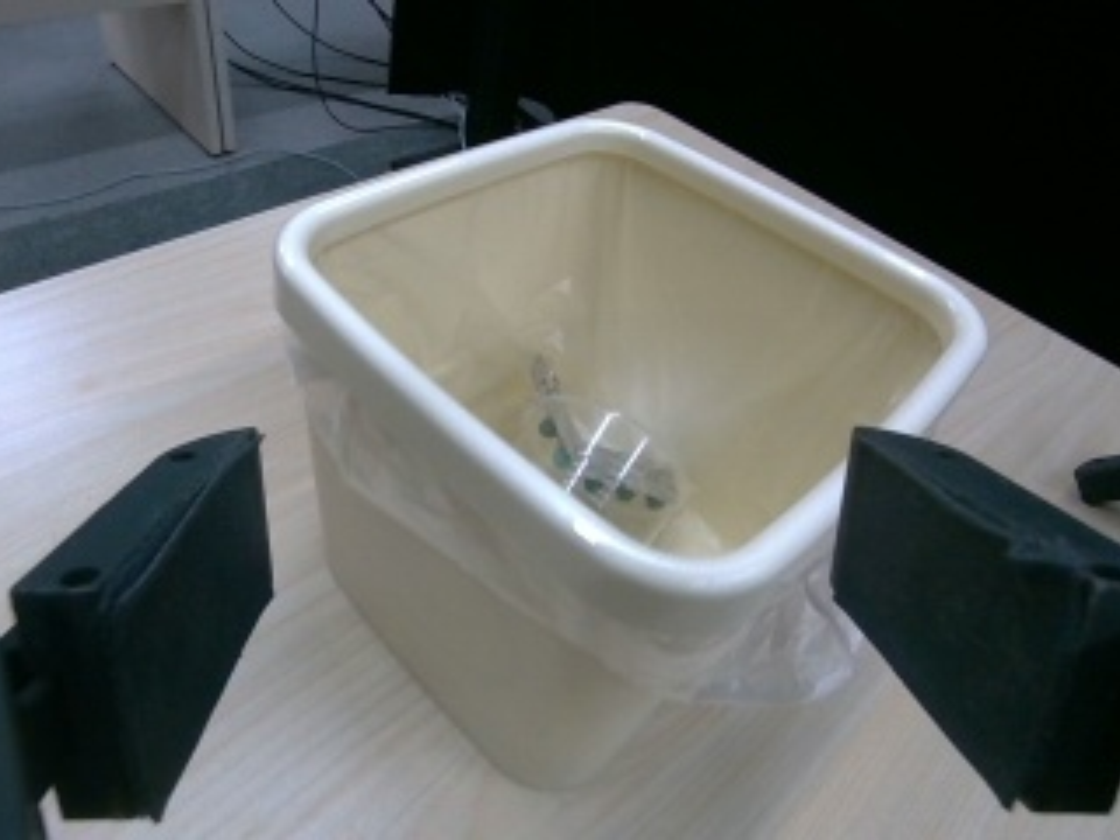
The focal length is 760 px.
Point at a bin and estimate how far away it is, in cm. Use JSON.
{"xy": [575, 253], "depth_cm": 31.0}
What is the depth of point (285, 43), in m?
2.115
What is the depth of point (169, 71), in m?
1.694
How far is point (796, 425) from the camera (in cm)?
28.1
